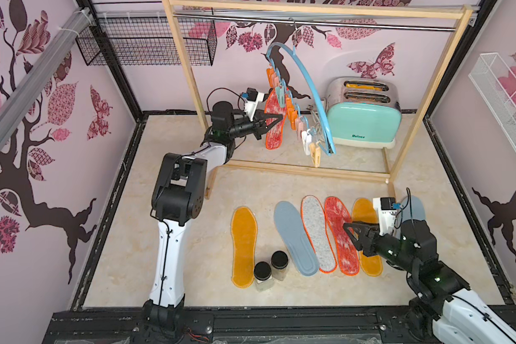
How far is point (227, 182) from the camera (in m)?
1.04
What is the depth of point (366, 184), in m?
1.03
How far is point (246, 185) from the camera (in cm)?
103.0
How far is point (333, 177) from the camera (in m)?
1.04
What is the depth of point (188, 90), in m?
0.80
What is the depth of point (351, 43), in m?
1.05
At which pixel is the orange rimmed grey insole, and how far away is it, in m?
(312, 210), 0.956 m
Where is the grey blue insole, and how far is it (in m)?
(287, 215), 0.954 m
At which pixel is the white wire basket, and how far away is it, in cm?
(506, 103), 86.9 cm
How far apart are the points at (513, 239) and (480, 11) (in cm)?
68.0
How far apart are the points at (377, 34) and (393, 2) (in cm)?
10.8
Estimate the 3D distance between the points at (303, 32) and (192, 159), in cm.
60.8
